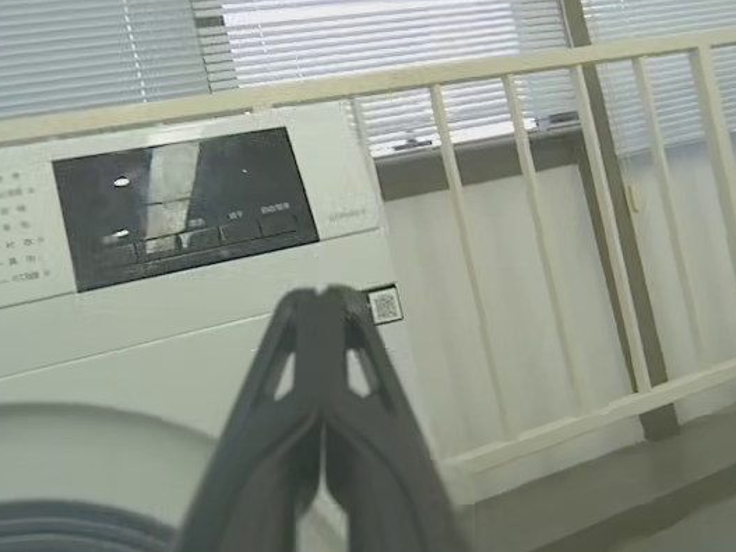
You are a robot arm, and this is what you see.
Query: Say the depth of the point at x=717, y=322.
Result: Roughly 1673 millimeters.
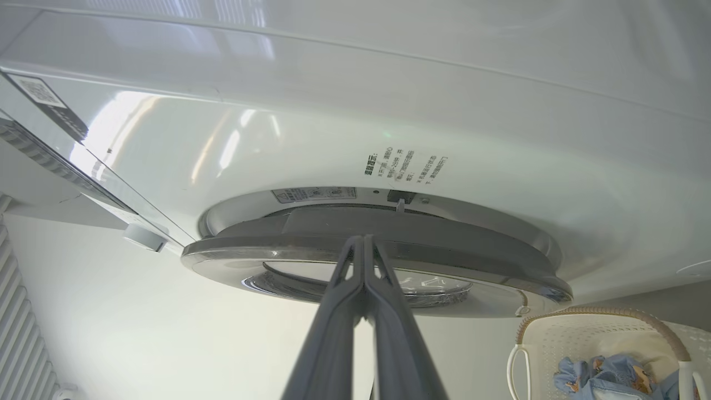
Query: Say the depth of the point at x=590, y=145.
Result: Roughly 131 millimeters.
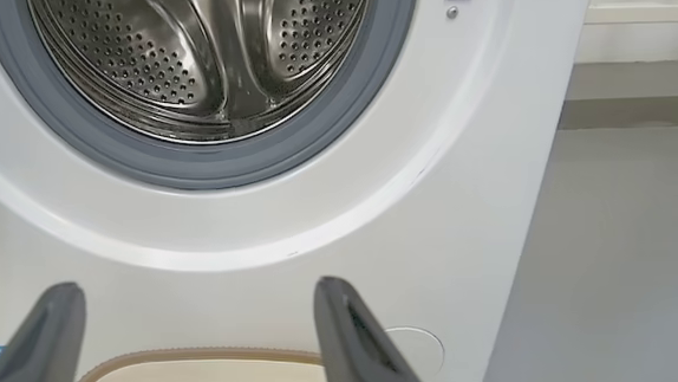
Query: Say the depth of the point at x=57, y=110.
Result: Roughly 437 millimeters.
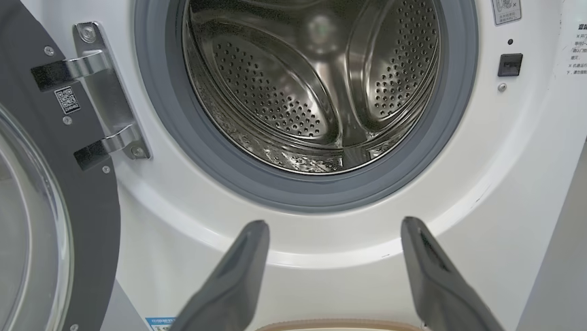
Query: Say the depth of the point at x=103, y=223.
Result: Roughly 333 millimeters.
